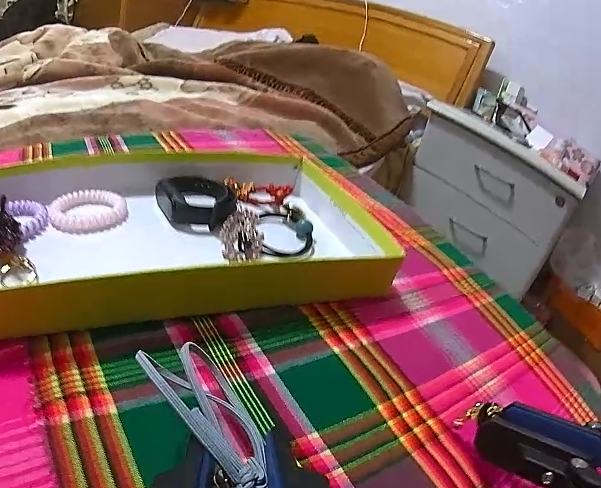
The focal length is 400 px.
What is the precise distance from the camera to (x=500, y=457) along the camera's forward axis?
0.438ft

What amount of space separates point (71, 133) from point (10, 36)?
1843 mm

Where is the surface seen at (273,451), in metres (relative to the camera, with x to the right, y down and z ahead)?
(-0.006, 0.056, 0.098)

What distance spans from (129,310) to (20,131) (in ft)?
1.808

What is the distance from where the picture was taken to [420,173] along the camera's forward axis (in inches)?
36.71

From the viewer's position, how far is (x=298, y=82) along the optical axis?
94.0 centimetres

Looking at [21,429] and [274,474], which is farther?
[21,429]

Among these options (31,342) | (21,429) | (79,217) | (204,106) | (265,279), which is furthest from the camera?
(204,106)

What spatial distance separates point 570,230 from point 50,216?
3.639 ft

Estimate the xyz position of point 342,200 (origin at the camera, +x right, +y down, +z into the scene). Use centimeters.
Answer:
(3.2, -3.4, 30.5)

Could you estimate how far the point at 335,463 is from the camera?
14.7 cm

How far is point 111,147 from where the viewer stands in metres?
0.365

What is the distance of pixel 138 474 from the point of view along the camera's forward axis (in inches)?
4.70

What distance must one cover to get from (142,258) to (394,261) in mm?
151

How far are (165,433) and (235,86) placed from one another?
94.3cm

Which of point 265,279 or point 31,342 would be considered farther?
point 265,279

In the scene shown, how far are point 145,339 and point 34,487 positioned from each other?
88 mm

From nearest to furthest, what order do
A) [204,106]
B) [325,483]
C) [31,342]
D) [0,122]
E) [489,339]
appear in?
[325,483] < [31,342] < [489,339] < [0,122] < [204,106]

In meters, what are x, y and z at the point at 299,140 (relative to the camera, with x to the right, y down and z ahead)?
(0.002, -0.136, 0.514)

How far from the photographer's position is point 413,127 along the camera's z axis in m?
0.946

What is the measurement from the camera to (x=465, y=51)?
3.654ft

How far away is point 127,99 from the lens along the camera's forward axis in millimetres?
723

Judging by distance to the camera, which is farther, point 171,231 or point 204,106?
point 204,106
